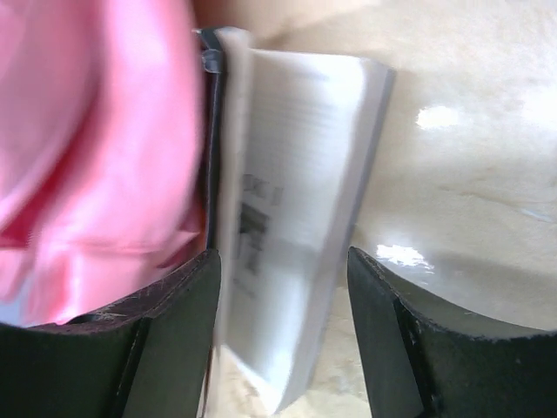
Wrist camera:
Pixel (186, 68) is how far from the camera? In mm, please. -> The depth is 184 millimetres.
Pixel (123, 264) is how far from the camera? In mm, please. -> The depth is 195 millimetres.
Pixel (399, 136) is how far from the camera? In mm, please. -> The depth is 170 millimetres.
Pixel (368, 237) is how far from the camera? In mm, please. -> The depth is 188 millimetres.
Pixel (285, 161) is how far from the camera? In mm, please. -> The depth is 198 millimetres.
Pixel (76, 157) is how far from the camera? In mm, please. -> The depth is 186 millimetres.
